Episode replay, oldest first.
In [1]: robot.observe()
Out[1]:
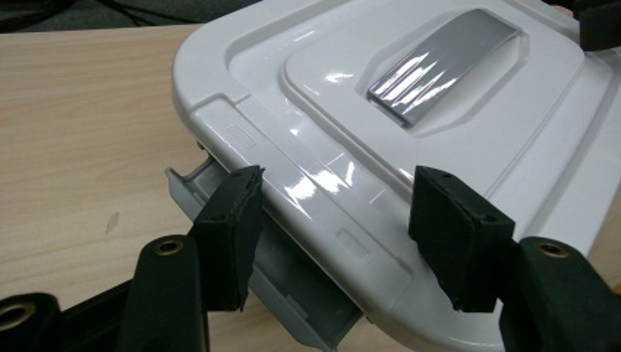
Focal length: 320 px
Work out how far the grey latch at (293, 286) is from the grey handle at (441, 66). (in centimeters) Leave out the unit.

12.4

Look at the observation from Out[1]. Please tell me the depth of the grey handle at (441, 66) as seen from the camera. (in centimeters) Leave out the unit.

15.4

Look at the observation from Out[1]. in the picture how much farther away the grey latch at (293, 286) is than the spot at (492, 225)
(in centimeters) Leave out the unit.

3.3

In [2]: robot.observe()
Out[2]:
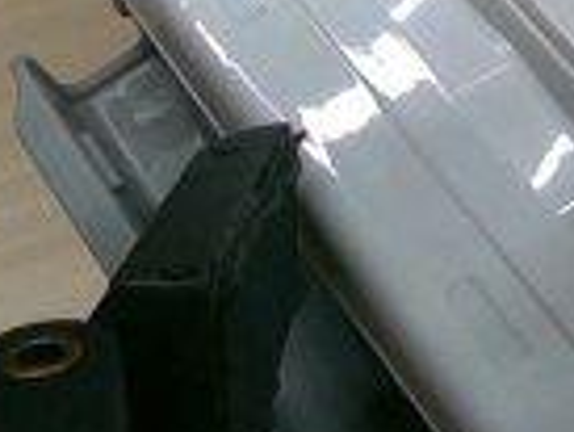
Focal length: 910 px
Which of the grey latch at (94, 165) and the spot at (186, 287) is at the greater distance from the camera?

grey latch at (94, 165)

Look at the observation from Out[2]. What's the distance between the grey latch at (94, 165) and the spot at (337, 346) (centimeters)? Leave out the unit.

4.1

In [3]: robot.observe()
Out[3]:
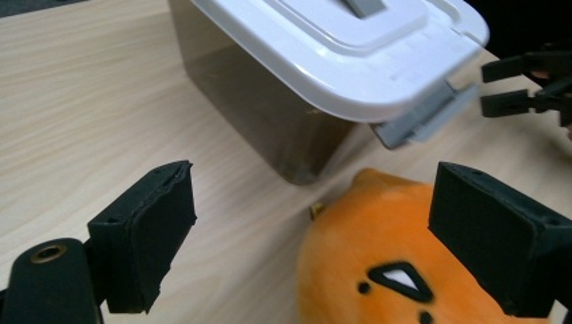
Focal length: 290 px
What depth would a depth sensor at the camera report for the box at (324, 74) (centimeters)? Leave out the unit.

15.5

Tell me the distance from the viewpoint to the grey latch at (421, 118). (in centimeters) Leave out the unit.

18.6

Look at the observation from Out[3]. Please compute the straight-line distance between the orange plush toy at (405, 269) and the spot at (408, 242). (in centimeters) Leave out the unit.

1.6

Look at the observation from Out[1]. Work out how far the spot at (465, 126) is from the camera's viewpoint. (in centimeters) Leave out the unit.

14.0

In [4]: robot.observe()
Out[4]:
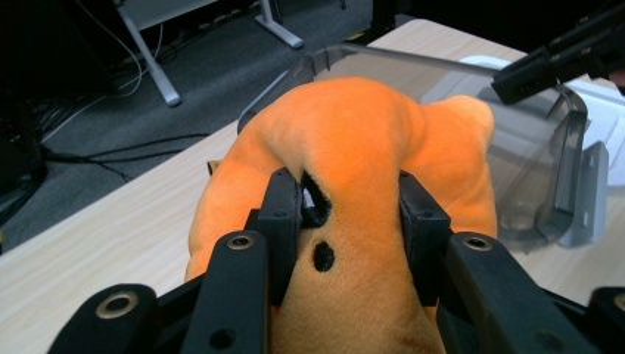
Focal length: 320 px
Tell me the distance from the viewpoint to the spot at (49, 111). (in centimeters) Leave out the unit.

172.8

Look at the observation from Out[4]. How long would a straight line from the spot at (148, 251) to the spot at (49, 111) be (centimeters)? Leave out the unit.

191.2

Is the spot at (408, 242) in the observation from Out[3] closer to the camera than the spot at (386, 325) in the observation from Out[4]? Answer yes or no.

No

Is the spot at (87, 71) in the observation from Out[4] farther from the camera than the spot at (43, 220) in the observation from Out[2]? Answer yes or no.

Yes

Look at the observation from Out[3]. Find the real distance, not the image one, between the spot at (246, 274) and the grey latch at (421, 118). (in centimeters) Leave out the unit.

16.5

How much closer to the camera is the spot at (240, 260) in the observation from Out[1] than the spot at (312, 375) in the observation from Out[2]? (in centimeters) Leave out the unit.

3.5

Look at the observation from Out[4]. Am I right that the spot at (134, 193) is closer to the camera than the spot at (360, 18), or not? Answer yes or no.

Yes

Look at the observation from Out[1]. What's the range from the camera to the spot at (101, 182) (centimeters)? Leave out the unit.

23.4

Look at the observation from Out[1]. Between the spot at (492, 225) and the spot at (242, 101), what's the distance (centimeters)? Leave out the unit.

9.2

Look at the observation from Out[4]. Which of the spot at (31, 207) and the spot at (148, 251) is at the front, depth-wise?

spot at (148, 251)

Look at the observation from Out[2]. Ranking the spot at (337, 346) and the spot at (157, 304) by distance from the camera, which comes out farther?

spot at (337, 346)

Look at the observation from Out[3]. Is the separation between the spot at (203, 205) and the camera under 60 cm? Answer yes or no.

Yes

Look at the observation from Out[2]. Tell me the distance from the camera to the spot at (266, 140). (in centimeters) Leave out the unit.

9.6

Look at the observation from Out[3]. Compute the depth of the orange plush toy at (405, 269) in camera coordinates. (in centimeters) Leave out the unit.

16.2

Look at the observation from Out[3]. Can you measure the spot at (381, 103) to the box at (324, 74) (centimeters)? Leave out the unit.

3.3

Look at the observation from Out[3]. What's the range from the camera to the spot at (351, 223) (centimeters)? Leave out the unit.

18.4

